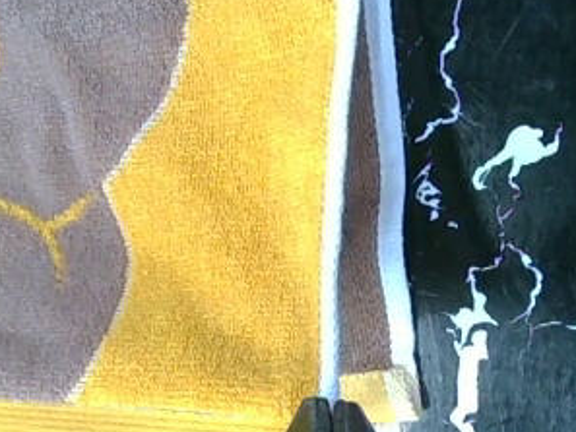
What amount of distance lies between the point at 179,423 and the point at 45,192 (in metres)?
0.082

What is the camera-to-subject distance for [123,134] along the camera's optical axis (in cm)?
20.7

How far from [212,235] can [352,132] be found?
0.042 m

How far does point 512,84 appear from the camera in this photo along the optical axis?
18.1 centimetres

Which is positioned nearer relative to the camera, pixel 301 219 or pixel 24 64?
pixel 301 219

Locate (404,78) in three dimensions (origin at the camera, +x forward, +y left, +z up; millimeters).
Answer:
(192, -29, 34)

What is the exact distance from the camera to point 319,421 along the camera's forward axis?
0.415 ft

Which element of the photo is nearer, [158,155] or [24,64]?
[158,155]

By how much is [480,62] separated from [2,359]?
147 mm

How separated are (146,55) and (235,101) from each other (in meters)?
0.030

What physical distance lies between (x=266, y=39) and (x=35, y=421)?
0.376ft

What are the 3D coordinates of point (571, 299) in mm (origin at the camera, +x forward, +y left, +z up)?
(182, -70, -20)

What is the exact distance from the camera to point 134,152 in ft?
0.672

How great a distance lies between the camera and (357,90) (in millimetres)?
178

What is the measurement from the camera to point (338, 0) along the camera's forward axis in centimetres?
17.9

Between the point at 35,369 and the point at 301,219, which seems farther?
the point at 35,369

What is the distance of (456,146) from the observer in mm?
189

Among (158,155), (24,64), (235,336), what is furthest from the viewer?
(24,64)

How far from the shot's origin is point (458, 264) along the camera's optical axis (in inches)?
7.63

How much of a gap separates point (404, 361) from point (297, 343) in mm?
43

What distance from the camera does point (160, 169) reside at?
200 millimetres

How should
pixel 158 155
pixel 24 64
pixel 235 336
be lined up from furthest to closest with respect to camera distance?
pixel 24 64 → pixel 158 155 → pixel 235 336

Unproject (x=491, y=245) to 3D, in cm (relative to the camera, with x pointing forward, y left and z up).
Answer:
(18.9, -5.1, -0.7)
